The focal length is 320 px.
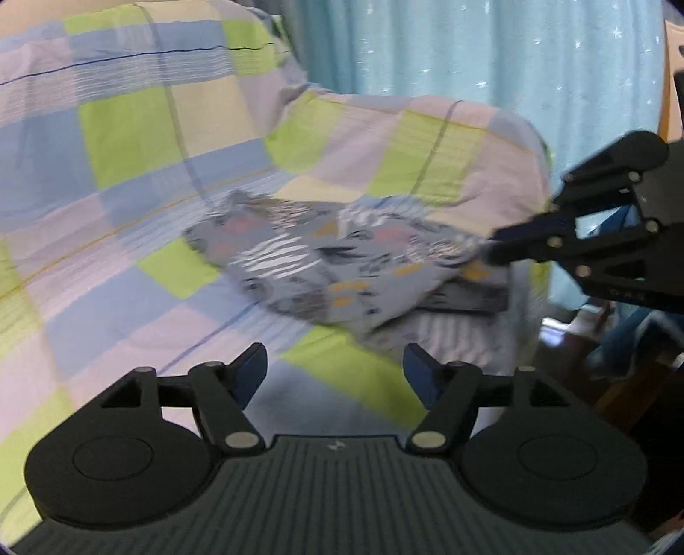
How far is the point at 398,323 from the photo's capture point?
25.4 cm

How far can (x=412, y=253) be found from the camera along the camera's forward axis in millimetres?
321

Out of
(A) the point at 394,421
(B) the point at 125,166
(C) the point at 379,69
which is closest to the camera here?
(A) the point at 394,421

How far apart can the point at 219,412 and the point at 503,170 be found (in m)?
0.50

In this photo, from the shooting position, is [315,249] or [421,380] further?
[315,249]

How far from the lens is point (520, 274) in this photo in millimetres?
324

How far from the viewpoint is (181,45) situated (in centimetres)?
41.7

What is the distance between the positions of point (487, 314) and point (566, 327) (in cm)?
68.1

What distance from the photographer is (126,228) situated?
1.294 ft

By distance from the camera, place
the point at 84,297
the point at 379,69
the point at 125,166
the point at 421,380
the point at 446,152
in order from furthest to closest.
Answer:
the point at 379,69 > the point at 446,152 > the point at 125,166 > the point at 84,297 > the point at 421,380

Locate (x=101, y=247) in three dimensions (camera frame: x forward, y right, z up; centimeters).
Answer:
(36.1, -33.5, 3.5)

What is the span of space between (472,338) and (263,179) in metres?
0.47

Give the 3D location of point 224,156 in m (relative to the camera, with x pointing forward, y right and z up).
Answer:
(0.532, -0.207, 0.212)

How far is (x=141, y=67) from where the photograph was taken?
0.37 metres

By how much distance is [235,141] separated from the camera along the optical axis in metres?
0.55

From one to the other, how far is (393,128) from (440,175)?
0.12m

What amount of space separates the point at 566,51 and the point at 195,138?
2.403 feet

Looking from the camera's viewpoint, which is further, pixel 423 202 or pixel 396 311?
pixel 423 202

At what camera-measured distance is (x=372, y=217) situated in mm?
398

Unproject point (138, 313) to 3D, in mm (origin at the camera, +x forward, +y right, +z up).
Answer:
(288, -210, -43)

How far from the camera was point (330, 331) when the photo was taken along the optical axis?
0.26m

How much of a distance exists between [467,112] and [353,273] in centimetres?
35.8
